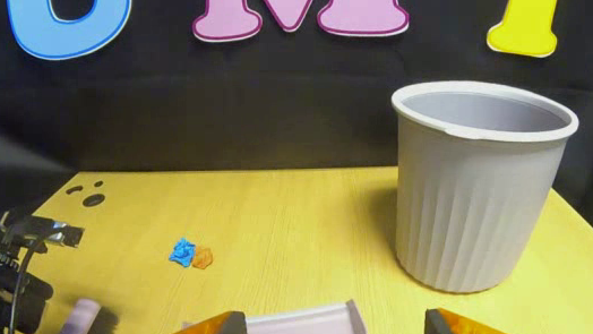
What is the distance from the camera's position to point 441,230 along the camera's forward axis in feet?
1.186

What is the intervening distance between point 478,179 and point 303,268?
0.916 feet

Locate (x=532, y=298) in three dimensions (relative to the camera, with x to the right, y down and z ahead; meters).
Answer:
(0.294, 0.194, 0.360)

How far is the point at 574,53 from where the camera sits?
1.693 ft

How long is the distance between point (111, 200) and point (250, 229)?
0.332 meters

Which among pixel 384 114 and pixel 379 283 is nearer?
pixel 379 283

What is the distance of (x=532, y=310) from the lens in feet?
1.118

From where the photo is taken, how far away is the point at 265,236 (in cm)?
56.0

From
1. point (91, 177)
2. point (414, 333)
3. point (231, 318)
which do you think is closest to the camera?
point (231, 318)

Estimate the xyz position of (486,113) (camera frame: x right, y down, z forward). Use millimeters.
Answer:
(254, -81, 435)

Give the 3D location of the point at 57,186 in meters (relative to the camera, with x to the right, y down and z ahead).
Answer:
(-0.601, 0.056, 0.759)

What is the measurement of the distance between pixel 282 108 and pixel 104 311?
48.2 cm

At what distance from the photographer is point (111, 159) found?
731 millimetres

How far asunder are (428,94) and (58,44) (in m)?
0.648

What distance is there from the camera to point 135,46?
1.880ft

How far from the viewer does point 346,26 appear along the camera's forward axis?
539 millimetres

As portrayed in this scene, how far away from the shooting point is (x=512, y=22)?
19.80 inches

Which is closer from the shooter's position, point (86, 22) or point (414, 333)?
point (414, 333)

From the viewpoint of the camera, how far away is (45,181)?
0.740 m

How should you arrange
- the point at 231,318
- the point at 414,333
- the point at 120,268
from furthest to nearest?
the point at 120,268 → the point at 414,333 → the point at 231,318

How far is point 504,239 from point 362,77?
0.390m

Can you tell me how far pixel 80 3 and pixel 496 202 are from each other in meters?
0.714
